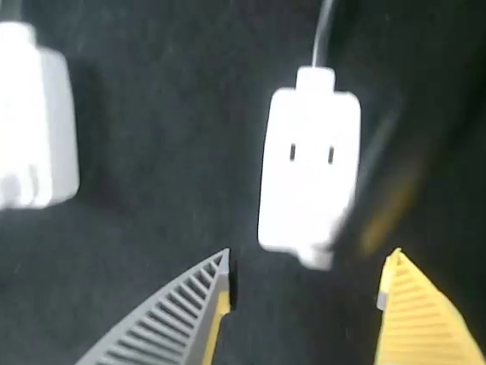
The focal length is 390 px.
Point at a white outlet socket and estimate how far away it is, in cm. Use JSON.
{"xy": [310, 167], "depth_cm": 12.0}
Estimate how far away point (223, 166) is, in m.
0.141
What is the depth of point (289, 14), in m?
0.129
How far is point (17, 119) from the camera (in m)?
0.122
